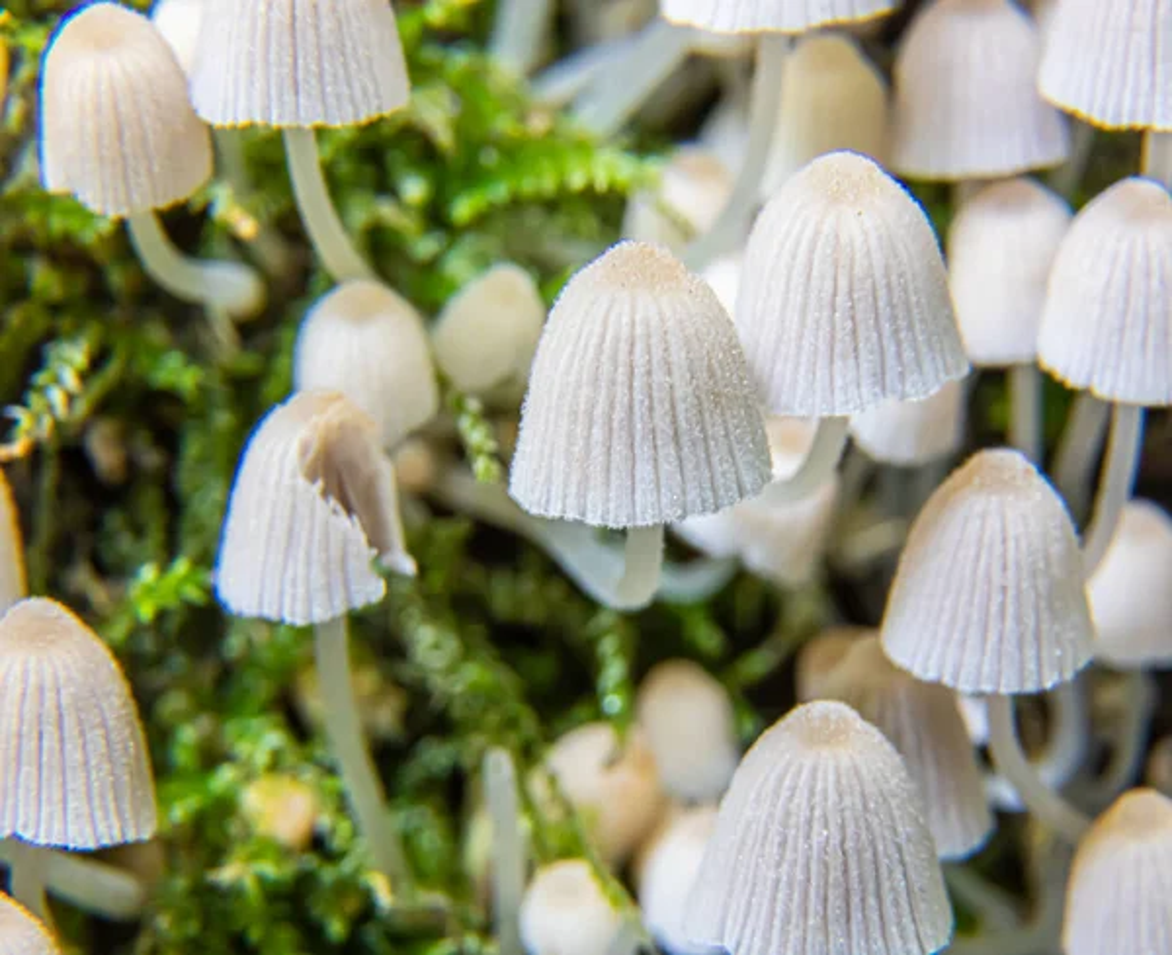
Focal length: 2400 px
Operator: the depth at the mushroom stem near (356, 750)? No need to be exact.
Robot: around 10 cm
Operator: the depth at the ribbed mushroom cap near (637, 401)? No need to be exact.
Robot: around 8 cm
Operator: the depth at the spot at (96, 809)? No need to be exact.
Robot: around 9 cm
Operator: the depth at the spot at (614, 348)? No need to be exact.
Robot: around 8 cm
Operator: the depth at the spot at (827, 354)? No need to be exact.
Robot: around 9 cm
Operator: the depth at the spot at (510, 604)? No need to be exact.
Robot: around 12 cm
